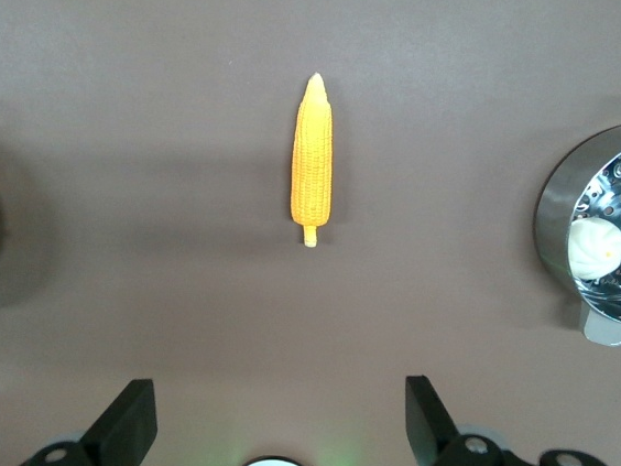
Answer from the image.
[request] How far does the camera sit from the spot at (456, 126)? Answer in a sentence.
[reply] Its depth is about 525mm.
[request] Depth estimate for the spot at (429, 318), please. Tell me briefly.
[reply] Somewhere near 600mm.
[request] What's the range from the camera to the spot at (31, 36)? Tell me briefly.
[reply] Looks like 514mm.
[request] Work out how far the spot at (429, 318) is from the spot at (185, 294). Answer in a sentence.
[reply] I get 347mm.
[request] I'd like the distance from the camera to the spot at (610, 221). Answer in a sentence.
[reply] I'd estimate 547mm.
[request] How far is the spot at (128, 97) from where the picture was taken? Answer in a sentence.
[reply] That's 530mm.
